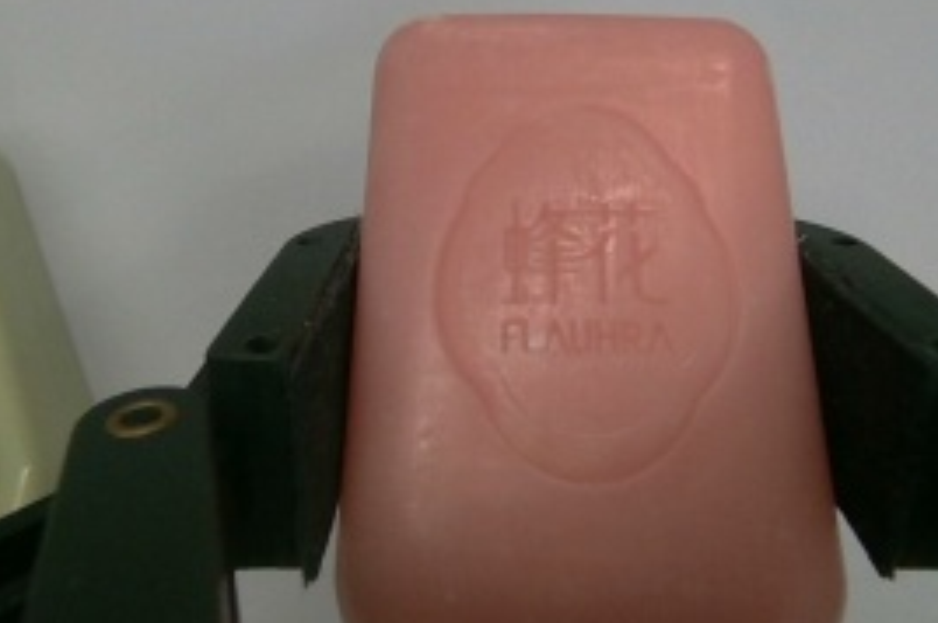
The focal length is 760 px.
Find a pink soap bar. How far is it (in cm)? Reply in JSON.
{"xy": [586, 488], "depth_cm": 6.9}
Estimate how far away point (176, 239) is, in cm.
18.3
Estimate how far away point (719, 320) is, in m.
0.074
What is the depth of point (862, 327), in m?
0.073
